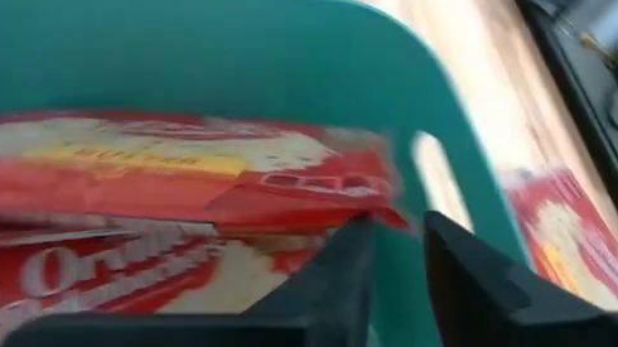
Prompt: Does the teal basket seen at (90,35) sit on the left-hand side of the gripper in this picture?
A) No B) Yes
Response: B) Yes

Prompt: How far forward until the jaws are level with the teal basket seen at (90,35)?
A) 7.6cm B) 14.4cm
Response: A) 7.6cm

